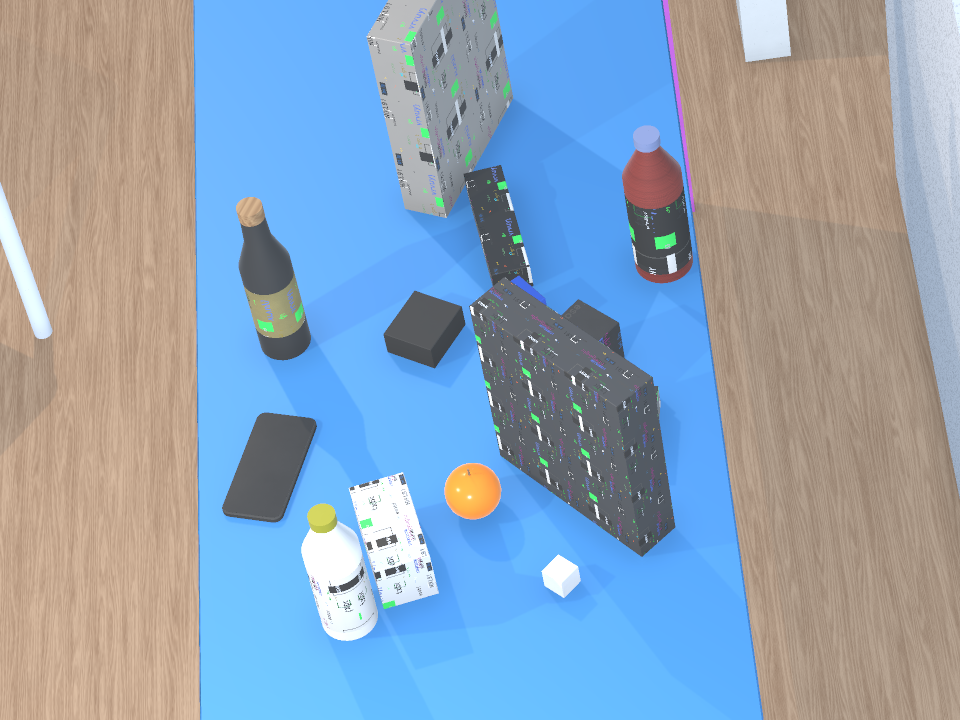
Pick the nearer of the point at (187, 122) and the phone near (269, 467).
The phone near (269, 467)
what is distance of the box near (439, 92) to the camera
3.98 metres
How far does the camera sit from the point at (909, 67)?
4.62 metres
